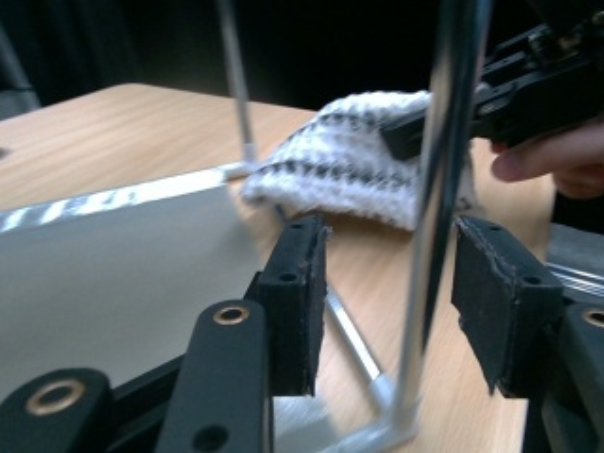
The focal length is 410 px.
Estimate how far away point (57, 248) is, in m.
0.280
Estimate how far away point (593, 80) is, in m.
0.189
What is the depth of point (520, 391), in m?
0.077
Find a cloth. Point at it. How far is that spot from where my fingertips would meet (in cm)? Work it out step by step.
Where the fingertips would meet: pixel (386, 254), depth ≈ 11.4 cm
Cloth: pixel (333, 172), depth ≈ 25.2 cm
Ahead = object depth - fingertip depth = 25.2 - 11.4 = 13.8 cm
Right of the fingertips ≈ -2.1 cm
Down from the fingertips ≈ -4.1 cm
Straight-line distance = sqrt(ahead^2 + right^2 + down^2) = sqrt(13.8^2 + (-2.1)^2 + (-4.1)^2) = 14.5 cm
